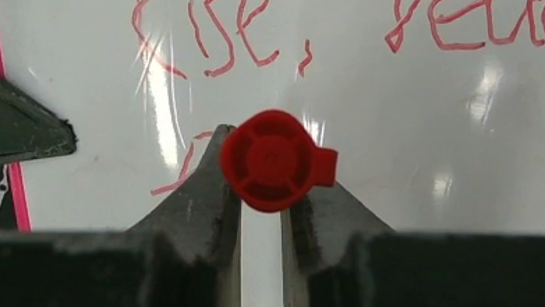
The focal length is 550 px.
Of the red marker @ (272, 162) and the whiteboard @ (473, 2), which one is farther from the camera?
the whiteboard

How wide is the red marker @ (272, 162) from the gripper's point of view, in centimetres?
1.6 cm

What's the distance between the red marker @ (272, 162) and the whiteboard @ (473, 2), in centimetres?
14.0 cm

